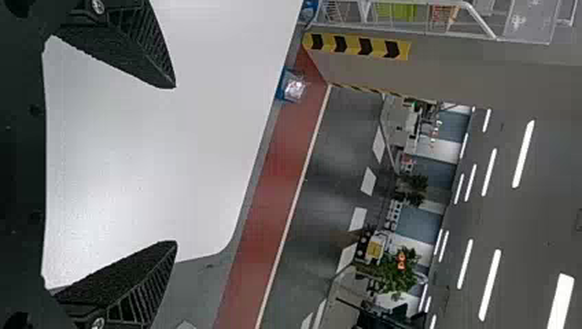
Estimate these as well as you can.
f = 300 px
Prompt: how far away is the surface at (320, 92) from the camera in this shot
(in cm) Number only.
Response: 295.3

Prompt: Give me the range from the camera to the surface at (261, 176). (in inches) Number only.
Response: 89.0

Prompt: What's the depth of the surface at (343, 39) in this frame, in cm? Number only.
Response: 216.0

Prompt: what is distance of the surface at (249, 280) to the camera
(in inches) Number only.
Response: 99.5

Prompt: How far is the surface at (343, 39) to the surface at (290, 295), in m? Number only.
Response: 3.005

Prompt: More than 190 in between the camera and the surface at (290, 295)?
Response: No.

